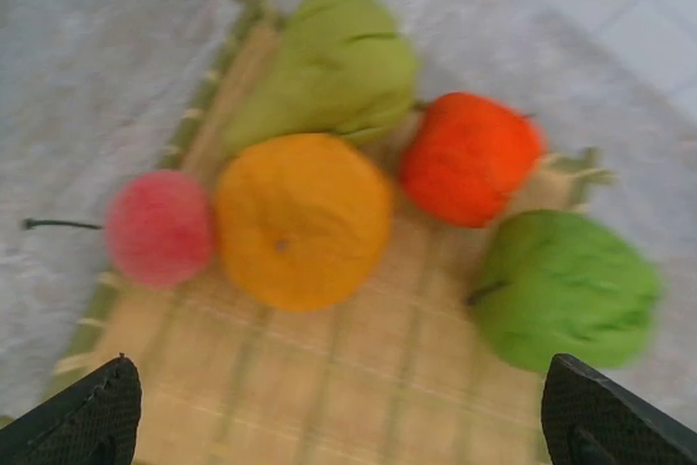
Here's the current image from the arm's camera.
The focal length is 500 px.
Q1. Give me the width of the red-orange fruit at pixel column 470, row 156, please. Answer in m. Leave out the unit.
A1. 0.050

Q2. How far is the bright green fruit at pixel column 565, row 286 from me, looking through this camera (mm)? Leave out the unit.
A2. 187

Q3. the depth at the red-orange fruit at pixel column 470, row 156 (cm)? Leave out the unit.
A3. 20.5

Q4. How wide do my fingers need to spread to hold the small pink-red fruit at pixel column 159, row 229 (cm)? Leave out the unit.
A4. 3.4

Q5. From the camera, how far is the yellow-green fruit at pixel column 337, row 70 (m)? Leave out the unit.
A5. 0.189

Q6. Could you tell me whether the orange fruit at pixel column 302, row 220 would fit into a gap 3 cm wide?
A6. nope

